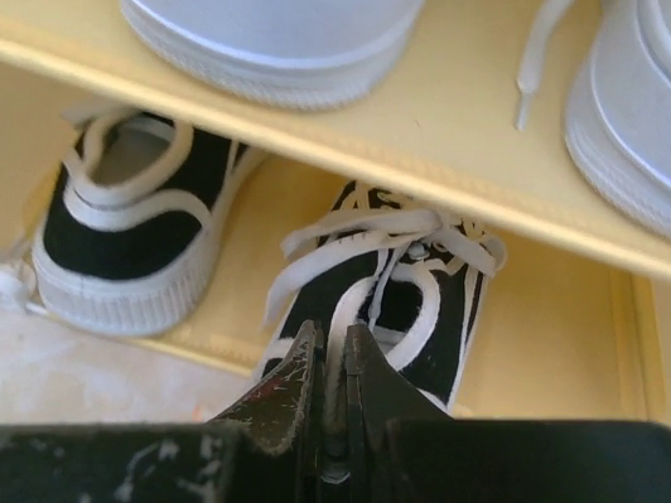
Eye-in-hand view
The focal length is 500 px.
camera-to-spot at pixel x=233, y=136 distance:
0.12 meters
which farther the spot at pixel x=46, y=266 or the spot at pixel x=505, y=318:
The spot at pixel x=505, y=318
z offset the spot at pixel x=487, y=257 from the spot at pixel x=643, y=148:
0.09 meters
